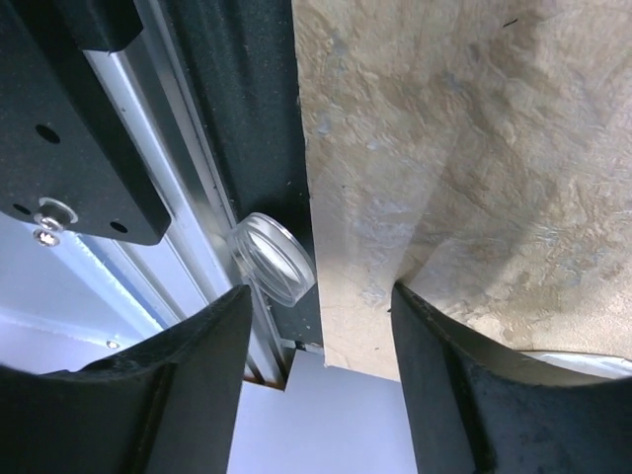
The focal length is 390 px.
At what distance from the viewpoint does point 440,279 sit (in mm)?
134

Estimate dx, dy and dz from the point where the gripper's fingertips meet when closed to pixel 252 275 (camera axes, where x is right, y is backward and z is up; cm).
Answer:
(-3.1, -2.9, 0.3)

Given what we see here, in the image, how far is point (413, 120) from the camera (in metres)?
0.086

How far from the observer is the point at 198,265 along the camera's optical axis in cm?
16.4

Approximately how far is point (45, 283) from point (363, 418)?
22.7cm

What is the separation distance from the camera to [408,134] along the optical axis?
0.292 feet

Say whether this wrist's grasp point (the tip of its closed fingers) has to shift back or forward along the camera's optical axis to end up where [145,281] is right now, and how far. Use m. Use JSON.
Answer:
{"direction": "forward", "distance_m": 0.043}

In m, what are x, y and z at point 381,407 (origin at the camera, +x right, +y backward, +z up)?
(0.042, -0.281, -0.119)

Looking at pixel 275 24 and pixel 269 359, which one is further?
pixel 269 359

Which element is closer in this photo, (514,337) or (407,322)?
(407,322)

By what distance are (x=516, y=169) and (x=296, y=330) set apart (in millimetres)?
189

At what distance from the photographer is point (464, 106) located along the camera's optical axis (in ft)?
0.261

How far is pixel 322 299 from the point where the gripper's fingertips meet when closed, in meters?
0.023

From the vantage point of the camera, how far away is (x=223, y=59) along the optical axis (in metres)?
0.097

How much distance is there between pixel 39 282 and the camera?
0.234 m

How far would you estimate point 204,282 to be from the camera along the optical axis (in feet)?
0.586

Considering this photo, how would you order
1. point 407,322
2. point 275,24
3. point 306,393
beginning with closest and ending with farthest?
1. point 275,24
2. point 407,322
3. point 306,393

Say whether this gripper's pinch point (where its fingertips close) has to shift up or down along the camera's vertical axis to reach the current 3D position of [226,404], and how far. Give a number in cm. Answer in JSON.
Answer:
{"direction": "down", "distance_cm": 2.7}

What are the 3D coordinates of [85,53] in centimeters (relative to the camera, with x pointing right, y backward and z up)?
(-5.4, -8.7, 4.3)

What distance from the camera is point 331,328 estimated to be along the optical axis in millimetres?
193

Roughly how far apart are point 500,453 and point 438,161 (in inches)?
2.44

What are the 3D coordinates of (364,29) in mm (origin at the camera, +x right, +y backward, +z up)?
(8, -72, 40)

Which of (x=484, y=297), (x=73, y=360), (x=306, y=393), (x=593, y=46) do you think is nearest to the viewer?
(x=593, y=46)

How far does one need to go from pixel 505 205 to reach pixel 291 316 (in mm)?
159

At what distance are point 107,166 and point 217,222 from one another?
47 millimetres

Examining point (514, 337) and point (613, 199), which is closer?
point (613, 199)

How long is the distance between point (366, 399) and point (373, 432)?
0.022 metres
